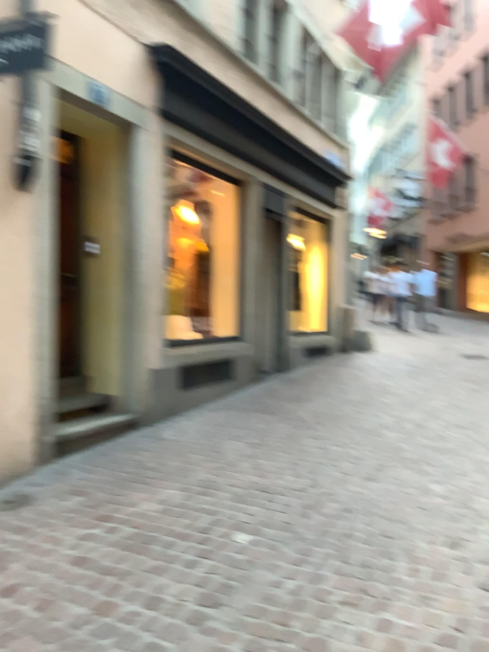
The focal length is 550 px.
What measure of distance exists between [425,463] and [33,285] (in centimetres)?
302

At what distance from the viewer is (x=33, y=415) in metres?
3.97

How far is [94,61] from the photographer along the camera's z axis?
455 centimetres

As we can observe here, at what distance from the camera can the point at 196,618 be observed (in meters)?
2.08

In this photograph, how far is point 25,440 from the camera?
390 cm

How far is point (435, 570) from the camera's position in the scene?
234cm

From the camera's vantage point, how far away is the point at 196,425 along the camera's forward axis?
482 cm

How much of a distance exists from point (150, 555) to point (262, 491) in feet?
2.98

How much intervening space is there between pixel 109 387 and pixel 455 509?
10.2 ft

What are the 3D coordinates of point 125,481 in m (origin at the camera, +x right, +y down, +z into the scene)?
(-0.76, 1.04, 3.51)

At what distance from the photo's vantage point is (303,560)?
8.10 feet

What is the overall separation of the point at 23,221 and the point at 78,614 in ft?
8.77

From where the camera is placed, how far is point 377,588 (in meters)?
2.22

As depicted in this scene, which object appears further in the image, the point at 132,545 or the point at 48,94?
the point at 48,94

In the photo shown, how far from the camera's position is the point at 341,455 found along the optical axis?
388 centimetres

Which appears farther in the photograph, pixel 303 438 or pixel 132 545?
pixel 303 438

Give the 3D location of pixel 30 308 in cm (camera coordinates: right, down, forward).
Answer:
(-153, -8, 394)

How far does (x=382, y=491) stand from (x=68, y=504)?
1.83 meters

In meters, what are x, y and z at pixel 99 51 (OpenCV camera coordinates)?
(-1.22, -2.26, 4.61)

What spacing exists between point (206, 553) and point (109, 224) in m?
3.20
